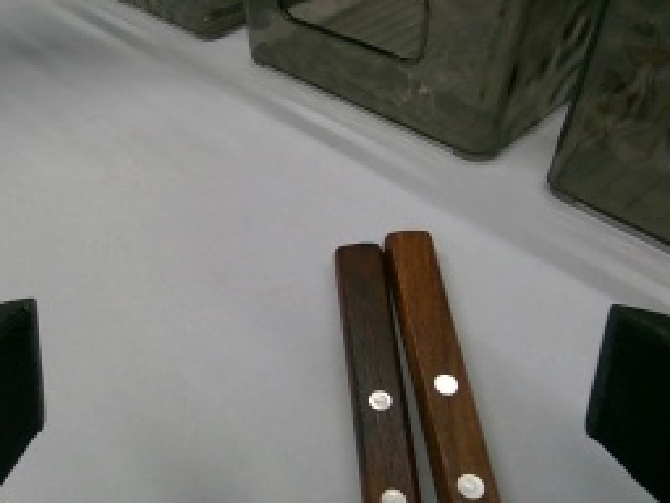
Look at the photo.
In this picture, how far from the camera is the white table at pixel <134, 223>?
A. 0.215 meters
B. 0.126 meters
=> A
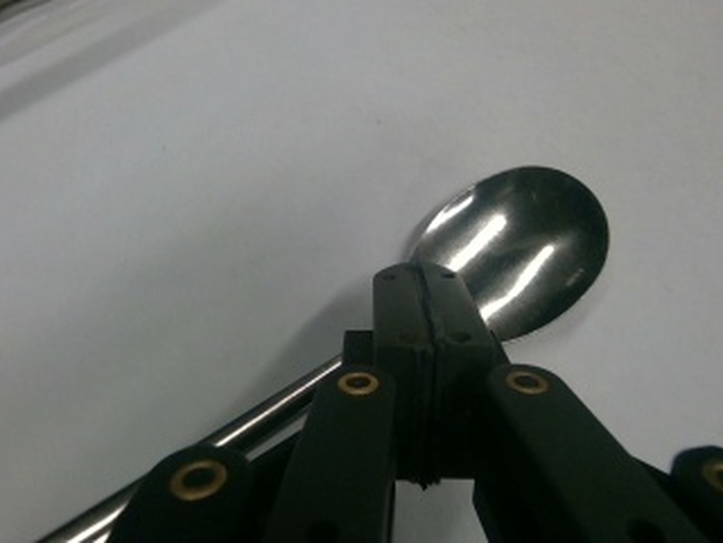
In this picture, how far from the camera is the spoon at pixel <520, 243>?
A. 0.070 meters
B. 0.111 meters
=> B
